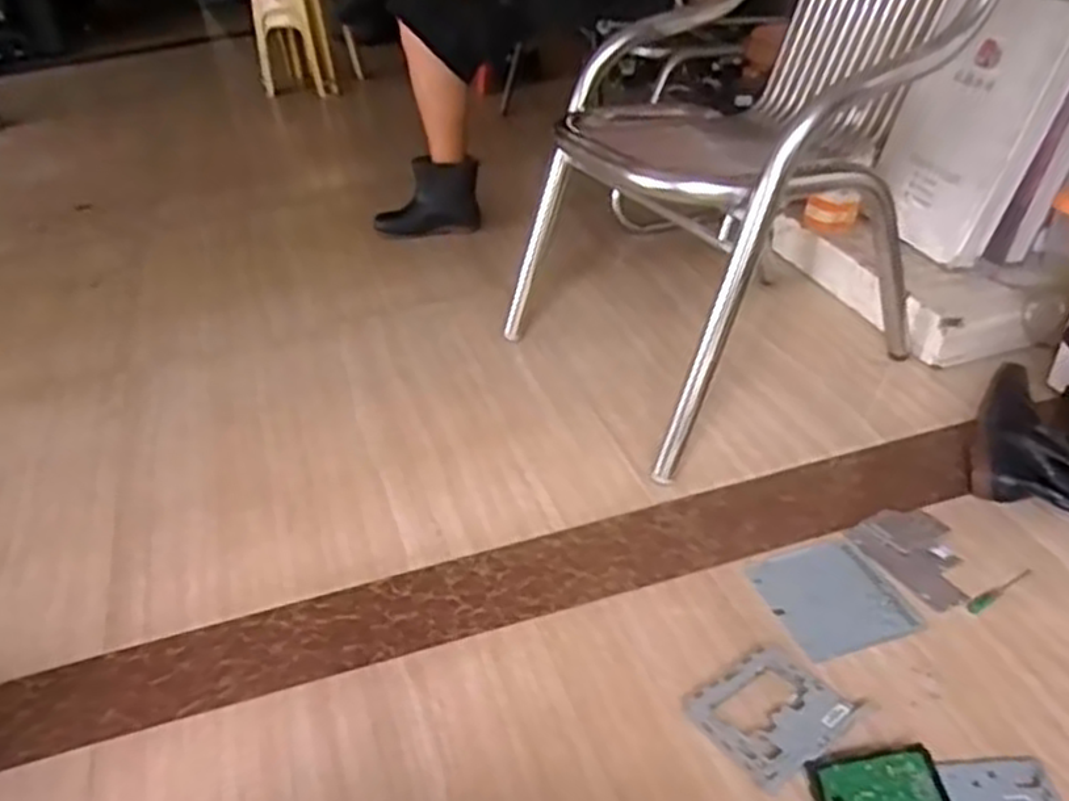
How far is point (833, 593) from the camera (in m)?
1.11
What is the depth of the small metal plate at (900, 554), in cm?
114.8
